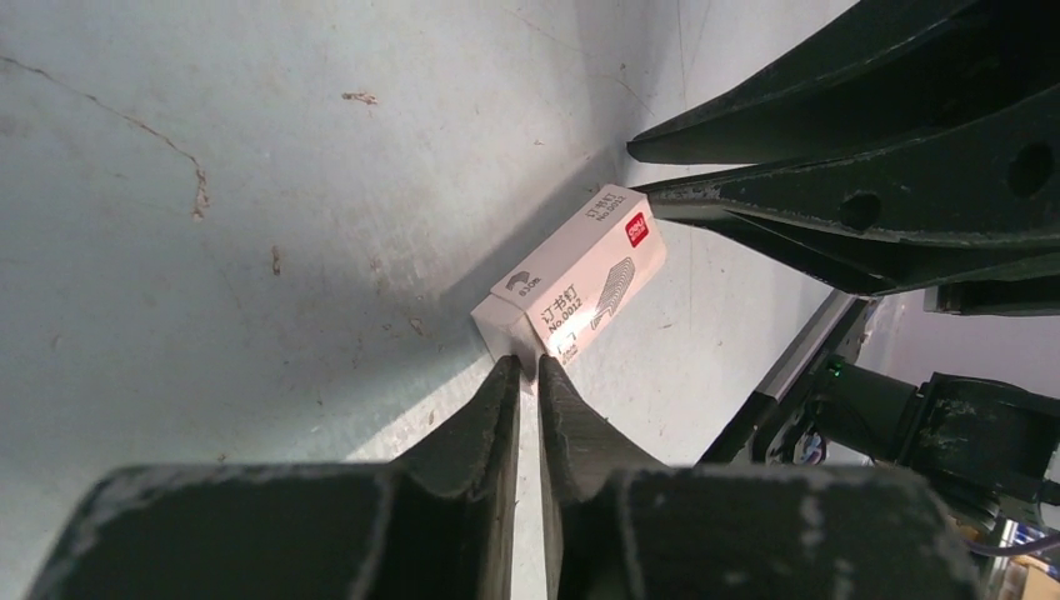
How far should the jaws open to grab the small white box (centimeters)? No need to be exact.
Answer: Approximately 3 cm.
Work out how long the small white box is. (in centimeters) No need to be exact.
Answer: Approximately 6 cm.
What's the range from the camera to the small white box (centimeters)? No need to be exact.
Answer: Approximately 14 cm.
